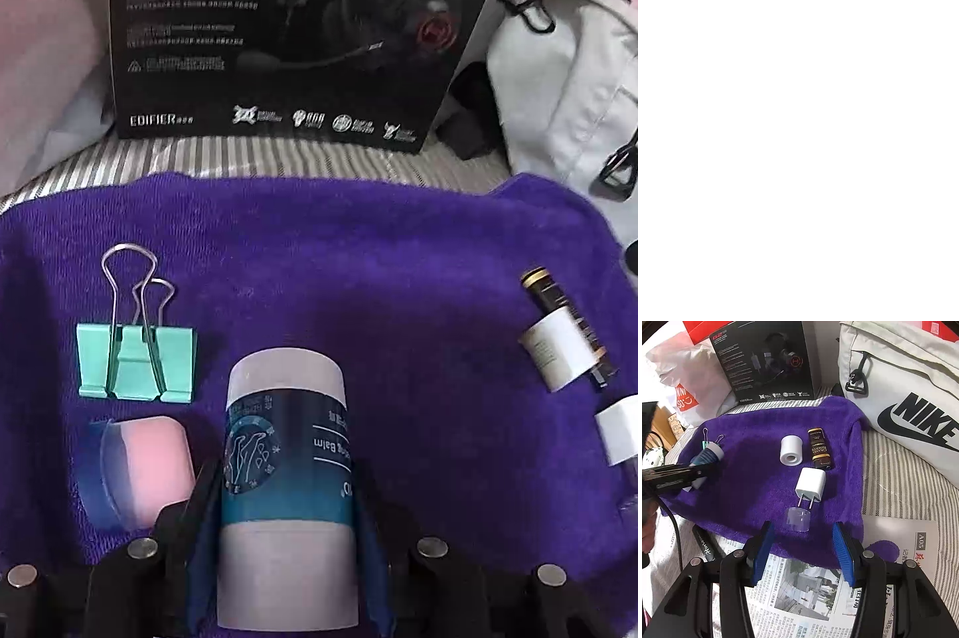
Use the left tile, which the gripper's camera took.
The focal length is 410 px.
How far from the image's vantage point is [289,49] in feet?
0.653

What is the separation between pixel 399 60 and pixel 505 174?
0.477ft

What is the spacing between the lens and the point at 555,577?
0.199ft

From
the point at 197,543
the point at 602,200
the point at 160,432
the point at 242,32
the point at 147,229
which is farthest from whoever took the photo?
the point at 602,200

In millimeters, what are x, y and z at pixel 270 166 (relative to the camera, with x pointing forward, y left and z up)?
(232, 27, 92)

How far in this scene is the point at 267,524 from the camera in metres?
0.083

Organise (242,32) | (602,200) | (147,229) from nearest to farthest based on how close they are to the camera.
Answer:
(147,229), (242,32), (602,200)

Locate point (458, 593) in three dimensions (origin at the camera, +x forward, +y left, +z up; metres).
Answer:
(0.060, -0.027, -0.050)

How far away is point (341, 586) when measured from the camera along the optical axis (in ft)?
0.266

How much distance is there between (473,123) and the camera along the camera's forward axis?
297 mm

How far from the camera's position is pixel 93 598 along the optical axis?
0.052 metres

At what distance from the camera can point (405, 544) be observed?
7.6 centimetres

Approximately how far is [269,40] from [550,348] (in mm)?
217

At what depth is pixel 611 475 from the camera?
6.14 inches

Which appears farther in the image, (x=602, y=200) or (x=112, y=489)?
(x=602, y=200)

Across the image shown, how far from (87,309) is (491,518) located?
17.9 cm

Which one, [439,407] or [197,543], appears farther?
[439,407]

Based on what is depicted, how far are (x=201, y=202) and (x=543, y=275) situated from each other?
18.6 centimetres

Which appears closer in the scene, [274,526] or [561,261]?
[274,526]

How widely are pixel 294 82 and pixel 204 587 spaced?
9.89 inches

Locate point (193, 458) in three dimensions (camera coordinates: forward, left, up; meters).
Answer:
(0.125, 0.042, -0.046)

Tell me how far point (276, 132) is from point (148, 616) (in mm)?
262

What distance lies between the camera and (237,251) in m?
0.170
